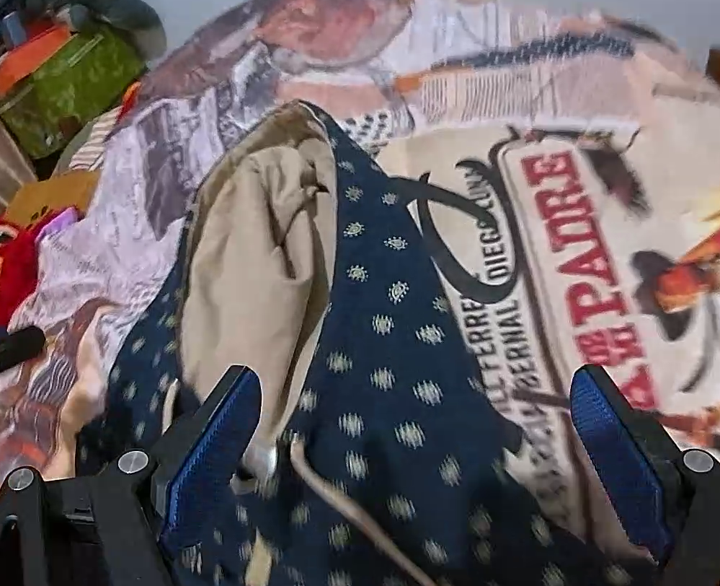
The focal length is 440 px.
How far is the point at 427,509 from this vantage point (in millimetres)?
178

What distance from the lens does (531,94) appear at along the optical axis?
0.324 metres

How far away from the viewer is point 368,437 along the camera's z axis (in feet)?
0.642

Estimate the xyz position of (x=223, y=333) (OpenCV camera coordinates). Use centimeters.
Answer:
(-7.7, 2.3, 24.1)

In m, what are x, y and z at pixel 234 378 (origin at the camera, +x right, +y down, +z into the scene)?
(-0.031, 0.021, 0.106)

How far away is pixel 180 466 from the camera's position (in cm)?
7.6

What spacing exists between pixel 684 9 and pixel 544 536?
4.473 ft

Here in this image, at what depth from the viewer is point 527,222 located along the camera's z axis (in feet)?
0.814

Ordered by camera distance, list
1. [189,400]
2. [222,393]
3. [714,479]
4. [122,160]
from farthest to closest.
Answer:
[122,160]
[189,400]
[222,393]
[714,479]

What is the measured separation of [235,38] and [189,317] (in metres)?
0.389

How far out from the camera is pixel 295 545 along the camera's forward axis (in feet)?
0.620

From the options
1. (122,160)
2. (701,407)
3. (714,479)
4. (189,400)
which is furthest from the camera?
(122,160)

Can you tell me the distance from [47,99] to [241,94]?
114.3 centimetres

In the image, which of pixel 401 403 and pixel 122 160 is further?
pixel 122 160

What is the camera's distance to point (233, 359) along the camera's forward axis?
0.229 meters

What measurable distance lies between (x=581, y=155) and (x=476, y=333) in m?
0.151

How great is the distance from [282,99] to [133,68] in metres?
1.357

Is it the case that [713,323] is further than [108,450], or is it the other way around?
[108,450]

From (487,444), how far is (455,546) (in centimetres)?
4.9

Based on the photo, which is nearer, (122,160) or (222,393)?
(222,393)

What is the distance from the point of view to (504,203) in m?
0.256

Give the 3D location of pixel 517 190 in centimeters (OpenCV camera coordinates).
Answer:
(9.8, -6.4, 26.0)

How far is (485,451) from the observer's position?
175 millimetres
